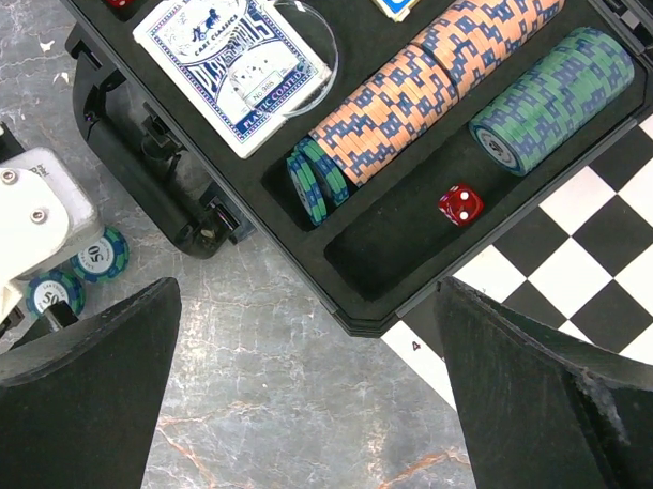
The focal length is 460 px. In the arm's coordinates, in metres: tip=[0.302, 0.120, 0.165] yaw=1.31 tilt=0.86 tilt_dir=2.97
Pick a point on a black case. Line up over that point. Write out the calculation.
Black case: pixel (371, 259)
Going straight down, the gripper lands at: (330, 258)
Offset right in the image ≈ 0.022 m
Offset up in the image ≈ -0.002 m
Image right, in the arm's axes = (cos(yaw), sin(yaw)) = (cos(1.31), sin(1.31)) = (0.258, 0.966)
Image up, in the arm's axes = (-sin(yaw), cos(yaw)) = (-0.966, 0.258)
Move = offset right × image right + offset up × image up = 0.022 × (0.258, 0.966) + (-0.002) × (-0.966, 0.258) = (0.008, 0.021) m
Goal = tip + move = (0.302, 0.120) + (0.008, 0.021) = (0.310, 0.141) m
Length of the move = √(0.008² + 0.021²) = 0.022 m
Lined up before the move (within 0.02 m)? 0.022 ≥ 0.02, so no
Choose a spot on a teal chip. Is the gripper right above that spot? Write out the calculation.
Teal chip: pixel (101, 261)
Going straight down, the gripper lands at: (330, 258)
Offset right in the image ≈ -0.161 m
Offset up in the image ≈ -0.008 m
Image right, in the arm's axes = (cos(yaw), sin(yaw)) = (cos(1.31), sin(1.31)) = (0.258, 0.966)
Image up, in the arm's axes = (-sin(yaw), cos(yaw)) = (-0.966, 0.258)
Move = offset right × image right + offset up × image up = -0.161 × (0.258, 0.966) + (-0.008) × (-0.966, 0.258) = (-0.034, -0.158) m
Goal = tip + move = (0.302, 0.120) + (-0.034, -0.158) = (0.268, -0.038) m
Length of the move = √((-0.034)² + (-0.158)²) = 0.162 m
Lined up (within 0.02 m)? 0.162 ≥ 0.02, so no
